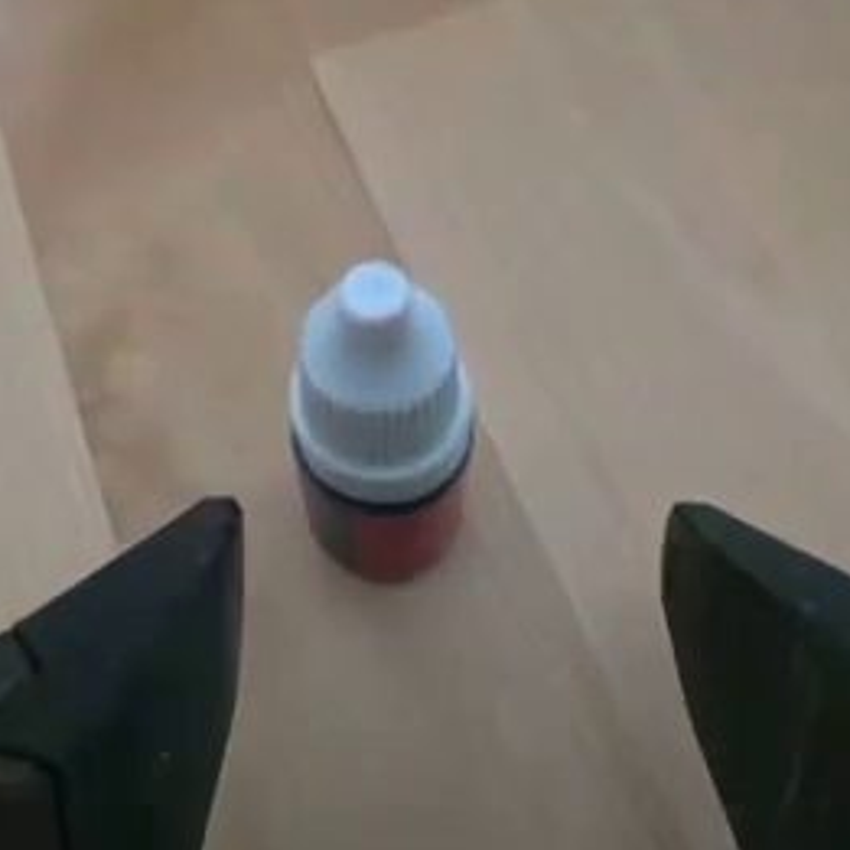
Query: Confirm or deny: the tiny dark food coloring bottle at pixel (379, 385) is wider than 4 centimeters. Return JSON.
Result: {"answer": false}
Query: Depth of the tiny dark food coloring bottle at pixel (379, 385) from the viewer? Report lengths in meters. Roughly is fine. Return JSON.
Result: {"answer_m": 0.09}
